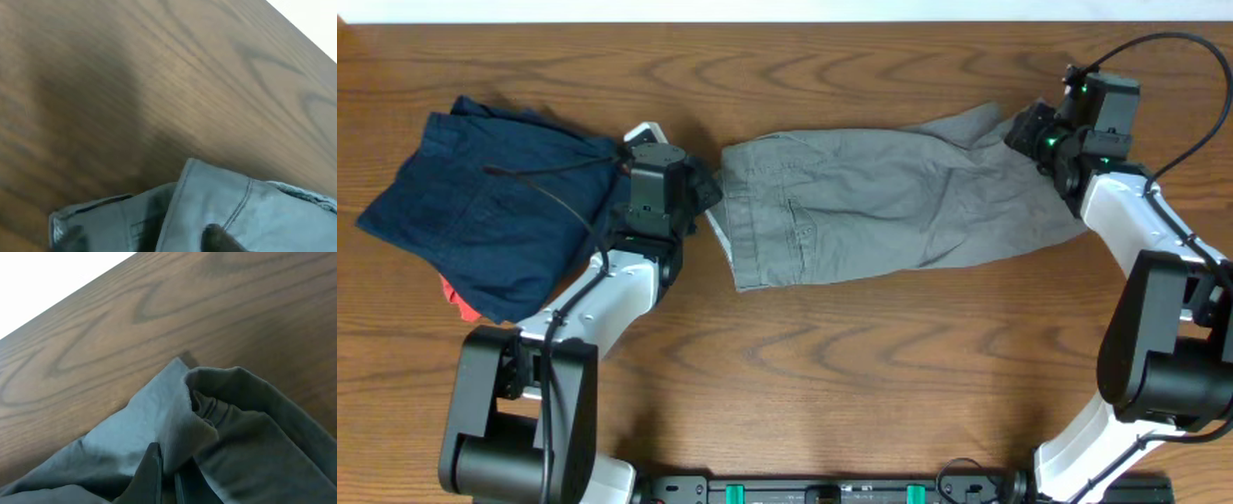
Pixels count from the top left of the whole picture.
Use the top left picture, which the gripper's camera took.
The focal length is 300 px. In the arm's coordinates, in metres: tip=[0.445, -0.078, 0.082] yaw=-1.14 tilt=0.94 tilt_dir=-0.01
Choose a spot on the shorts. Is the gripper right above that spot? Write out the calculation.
Shorts: pixel (281, 234)
Going straight down, the gripper lands at: (61, 242)
Error right in the picture ≈ 0.160 m
Error up in the picture ≈ 0.008 m
Picture right, in the arm's axes = (cos(yaw), sin(yaw)) = (cos(-1.14), sin(-1.14)) = (0.418, -0.909)
Picture up, in the arm's axes = (-sin(yaw), cos(yaw)) = (0.909, 0.418)
Move = error right · picture right + error up · picture up = 0.160 · (0.418, -0.909) + 0.008 · (0.909, 0.418) = (0.074, -0.142) m
Goal = tip + move = (0.445, -0.078) + (0.074, -0.142) = (0.519, -0.220) m
Length of the move = √(0.074² + (-0.142)²) = 0.160 m
Lined up (within 0.02 m)? 0.160 ≥ 0.02, so no
